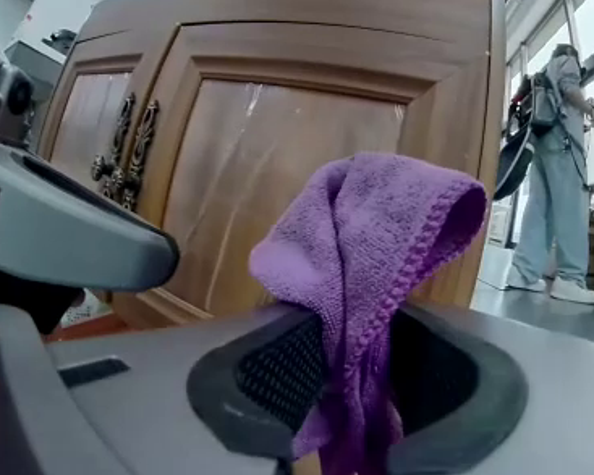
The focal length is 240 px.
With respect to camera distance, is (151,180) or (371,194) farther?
(151,180)

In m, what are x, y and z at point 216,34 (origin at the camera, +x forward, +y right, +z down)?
(0.165, -0.079, -0.164)

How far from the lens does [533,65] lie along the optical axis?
2312 millimetres

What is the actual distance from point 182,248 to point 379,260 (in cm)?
15.9

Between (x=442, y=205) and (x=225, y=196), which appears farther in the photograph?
(x=225, y=196)

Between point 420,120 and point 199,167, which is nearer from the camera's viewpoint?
point 420,120

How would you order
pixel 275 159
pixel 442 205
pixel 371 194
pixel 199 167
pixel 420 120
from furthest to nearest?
pixel 199 167
pixel 275 159
pixel 420 120
pixel 371 194
pixel 442 205

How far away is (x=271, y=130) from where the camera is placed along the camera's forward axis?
0.161 m

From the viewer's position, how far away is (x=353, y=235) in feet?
0.333

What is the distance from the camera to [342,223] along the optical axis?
10.7 centimetres

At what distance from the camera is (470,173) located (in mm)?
113

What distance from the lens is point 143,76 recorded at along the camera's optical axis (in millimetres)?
194

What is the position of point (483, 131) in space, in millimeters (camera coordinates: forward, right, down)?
(107, 109, -59)

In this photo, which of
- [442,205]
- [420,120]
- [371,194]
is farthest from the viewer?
[420,120]

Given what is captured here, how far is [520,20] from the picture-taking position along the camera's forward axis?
202.8 centimetres

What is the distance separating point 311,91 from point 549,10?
554.1 cm

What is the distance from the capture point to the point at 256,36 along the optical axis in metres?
0.152

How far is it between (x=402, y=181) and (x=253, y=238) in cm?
10.9

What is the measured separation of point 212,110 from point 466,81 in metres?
0.186

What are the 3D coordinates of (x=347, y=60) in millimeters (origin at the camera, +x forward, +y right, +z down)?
(132, 28, -116)

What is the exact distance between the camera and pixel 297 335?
0.086 meters

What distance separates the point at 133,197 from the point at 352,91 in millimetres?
196

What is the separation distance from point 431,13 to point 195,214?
231mm
